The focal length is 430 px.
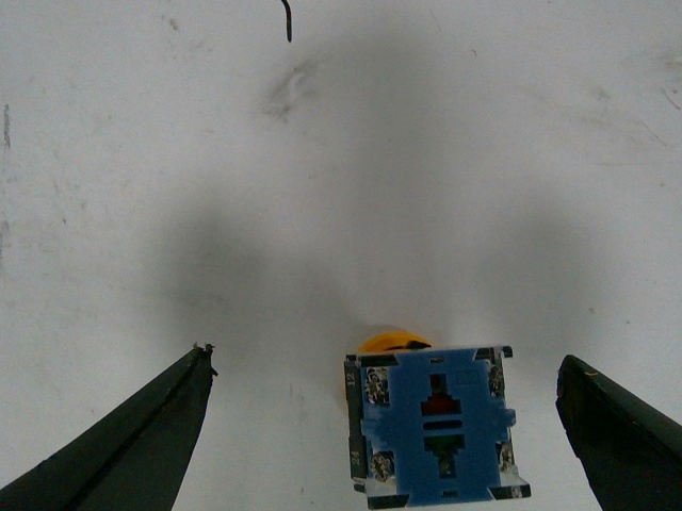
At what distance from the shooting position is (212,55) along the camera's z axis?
18.4 centimetres

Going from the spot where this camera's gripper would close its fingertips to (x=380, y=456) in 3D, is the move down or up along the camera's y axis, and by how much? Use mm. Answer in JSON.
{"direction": "down", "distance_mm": 17}

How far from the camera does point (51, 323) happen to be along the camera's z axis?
16.2 centimetres

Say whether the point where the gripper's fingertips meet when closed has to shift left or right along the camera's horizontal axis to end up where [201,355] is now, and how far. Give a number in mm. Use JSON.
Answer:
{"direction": "left", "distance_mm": 40}

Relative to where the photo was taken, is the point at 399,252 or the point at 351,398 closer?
the point at 351,398

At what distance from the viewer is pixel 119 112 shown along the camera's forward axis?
0.586ft

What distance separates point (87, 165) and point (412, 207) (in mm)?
135

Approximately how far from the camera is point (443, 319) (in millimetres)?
162

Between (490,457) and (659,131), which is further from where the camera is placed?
(659,131)

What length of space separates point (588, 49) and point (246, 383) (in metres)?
0.202

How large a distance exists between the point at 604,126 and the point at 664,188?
0.035 metres

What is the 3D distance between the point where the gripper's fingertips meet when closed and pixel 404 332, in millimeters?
62

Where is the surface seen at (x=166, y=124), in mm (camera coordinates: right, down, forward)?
(-73, -58, 177)

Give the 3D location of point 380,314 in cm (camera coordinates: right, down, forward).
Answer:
(1.5, 2.0, 16.3)

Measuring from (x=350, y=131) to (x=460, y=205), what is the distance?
0.055 meters

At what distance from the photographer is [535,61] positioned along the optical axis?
184 mm

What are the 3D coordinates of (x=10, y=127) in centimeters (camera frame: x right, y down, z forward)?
(-14.0, -5.7, 17.7)

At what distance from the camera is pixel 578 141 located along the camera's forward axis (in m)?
0.177

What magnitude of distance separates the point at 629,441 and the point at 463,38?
17.0 cm

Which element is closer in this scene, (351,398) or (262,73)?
(351,398)

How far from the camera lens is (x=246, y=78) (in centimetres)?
18.2

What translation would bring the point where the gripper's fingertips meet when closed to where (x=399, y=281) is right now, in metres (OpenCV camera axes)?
(0.013, -0.014, 0.064)

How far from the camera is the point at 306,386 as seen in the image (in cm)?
15.8

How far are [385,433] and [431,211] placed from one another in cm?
10.5

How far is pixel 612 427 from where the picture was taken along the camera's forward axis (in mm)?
82
